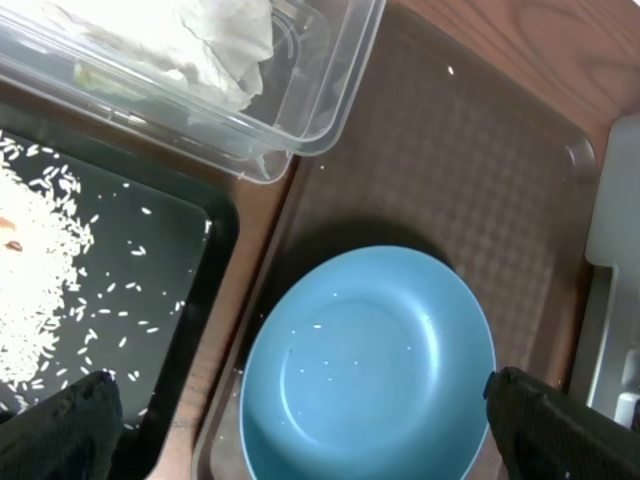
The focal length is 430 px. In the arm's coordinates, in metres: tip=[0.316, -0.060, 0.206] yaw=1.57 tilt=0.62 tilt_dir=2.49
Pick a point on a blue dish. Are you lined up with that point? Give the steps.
Blue dish: at (372, 360)
Going straight down, the gripper lands at: (175, 296)
Offset right in the image ≈ 0.150 m
Offset up in the image ≈ -0.055 m
Image right, in the arm's axes = (cos(yaw), sin(yaw)) = (cos(1.57), sin(1.57)) = (0.001, 1.000)
Image up, in the arm's axes = (-sin(yaw), cos(yaw)) = (-1.000, 0.001)
Move = offset right * image right + offset up * image up = 0.150 * (0.001, 1.000) + (-0.055) * (-1.000, 0.001) = (0.055, 0.150) m
Goal = tip + move = (0.316, -0.060) + (0.055, 0.150) = (0.371, 0.090) m
Length of the move = sqrt(0.055^2 + 0.150^2) = 0.160 m
Lined up (within 0.02 m)? 0.160 >= 0.02, so no
